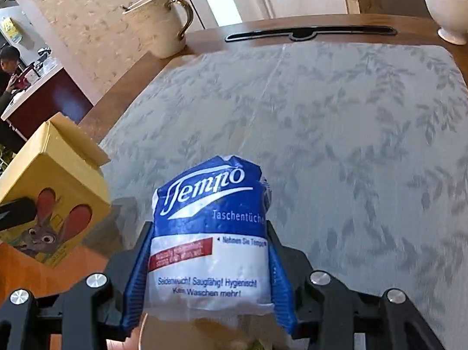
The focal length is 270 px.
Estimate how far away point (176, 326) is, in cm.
14.3
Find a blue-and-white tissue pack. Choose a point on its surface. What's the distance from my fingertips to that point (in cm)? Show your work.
Where the fingertips would meet: at (212, 241), depth: about 12.9 cm
Blue-and-white tissue pack: at (208, 268), depth: about 8.3 cm
Ahead = object depth - fingertip depth = 8.3 - 12.9 = -4.6 cm
Right of the fingertips: about -0.2 cm
Down from the fingertips: about -0.4 cm
Distance = sqrt(ahead^2 + right^2 + down^2) = sqrt((-4.6)^2 + (-0.2)^2 + (-0.4)^2) = 4.6 cm
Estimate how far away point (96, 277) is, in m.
0.077
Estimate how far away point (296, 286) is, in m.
0.075
